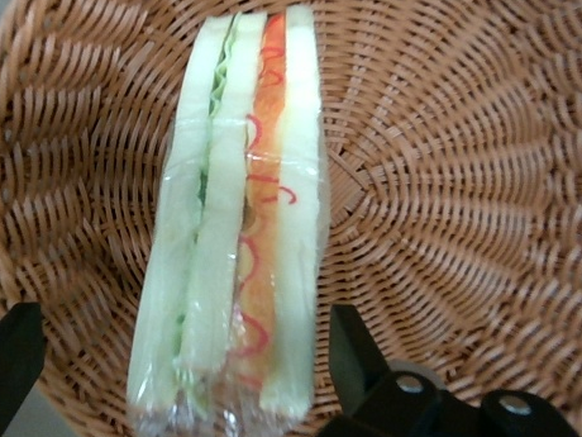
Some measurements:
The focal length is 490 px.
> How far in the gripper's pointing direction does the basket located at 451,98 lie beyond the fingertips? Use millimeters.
64 millimeters ahead.
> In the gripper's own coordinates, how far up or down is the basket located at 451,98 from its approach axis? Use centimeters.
Shift 6.8 centimeters up.
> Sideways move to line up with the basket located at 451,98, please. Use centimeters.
For the basket located at 451,98: 11.2 centimeters right.
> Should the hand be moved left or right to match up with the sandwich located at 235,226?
Going by the photo, right.
